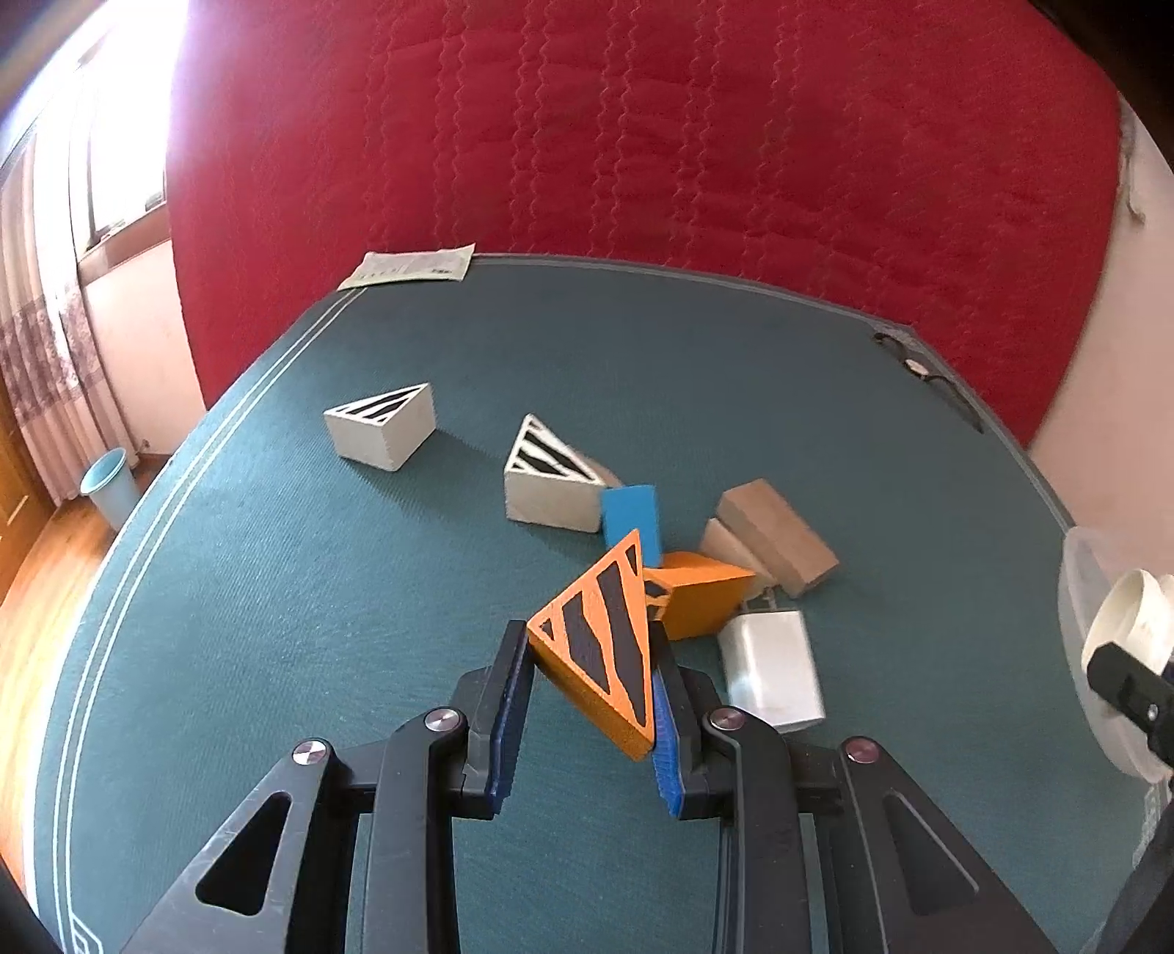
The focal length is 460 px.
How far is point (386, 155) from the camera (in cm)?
39.6
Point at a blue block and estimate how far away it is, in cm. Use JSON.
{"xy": [629, 508], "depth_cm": 16.7}
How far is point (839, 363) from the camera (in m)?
0.368
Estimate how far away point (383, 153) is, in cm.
39.3
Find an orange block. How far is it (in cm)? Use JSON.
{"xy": [588, 637], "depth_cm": 10.1}
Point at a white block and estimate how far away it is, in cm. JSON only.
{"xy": [381, 428], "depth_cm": 19.7}
